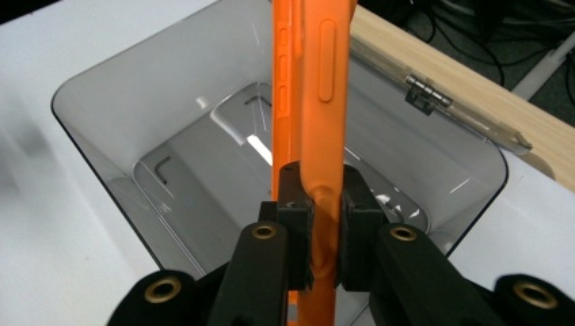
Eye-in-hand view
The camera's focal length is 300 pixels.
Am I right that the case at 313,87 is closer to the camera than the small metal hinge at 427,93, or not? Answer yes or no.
Yes.
